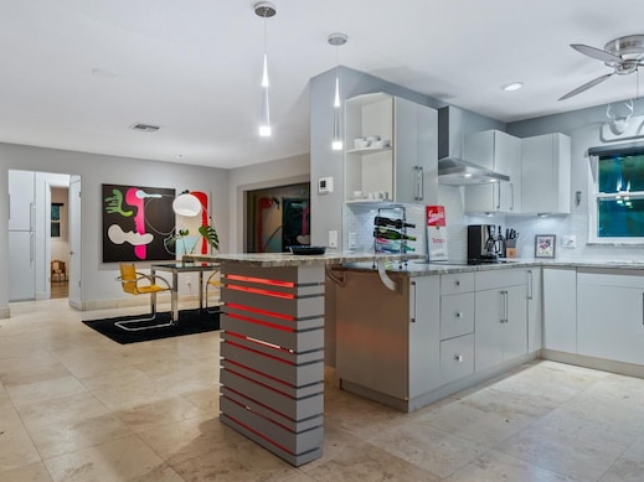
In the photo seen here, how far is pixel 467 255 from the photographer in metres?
4.72

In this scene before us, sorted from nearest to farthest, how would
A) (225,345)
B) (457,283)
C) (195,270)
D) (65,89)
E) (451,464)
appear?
(451,464), (225,345), (457,283), (65,89), (195,270)

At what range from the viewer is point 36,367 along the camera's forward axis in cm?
373

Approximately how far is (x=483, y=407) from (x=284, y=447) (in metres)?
1.50

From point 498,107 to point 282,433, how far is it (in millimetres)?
3974

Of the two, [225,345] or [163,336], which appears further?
[163,336]

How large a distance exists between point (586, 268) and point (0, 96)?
5.62m

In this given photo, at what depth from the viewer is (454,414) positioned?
9.46 ft

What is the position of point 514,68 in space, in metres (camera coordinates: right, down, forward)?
(1.55, -1.40, 3.67)

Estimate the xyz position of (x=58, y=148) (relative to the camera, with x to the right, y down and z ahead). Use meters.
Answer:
(-3.97, -1.40, 6.45)

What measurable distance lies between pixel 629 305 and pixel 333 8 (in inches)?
131

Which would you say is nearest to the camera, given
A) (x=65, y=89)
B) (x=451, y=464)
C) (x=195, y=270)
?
(x=451, y=464)

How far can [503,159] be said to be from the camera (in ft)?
15.1

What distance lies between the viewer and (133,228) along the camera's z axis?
7.29 metres

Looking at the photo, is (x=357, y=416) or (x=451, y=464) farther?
(x=357, y=416)

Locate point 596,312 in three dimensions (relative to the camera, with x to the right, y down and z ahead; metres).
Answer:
(2.36, 0.62, 3.94)

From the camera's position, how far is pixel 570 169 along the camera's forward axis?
476cm

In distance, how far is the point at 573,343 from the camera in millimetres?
4081

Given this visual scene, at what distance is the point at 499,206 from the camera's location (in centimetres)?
454

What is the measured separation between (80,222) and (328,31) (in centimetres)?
554

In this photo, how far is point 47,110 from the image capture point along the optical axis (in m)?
4.56

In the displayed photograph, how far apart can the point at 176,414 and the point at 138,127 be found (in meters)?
3.84

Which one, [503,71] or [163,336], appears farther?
[163,336]
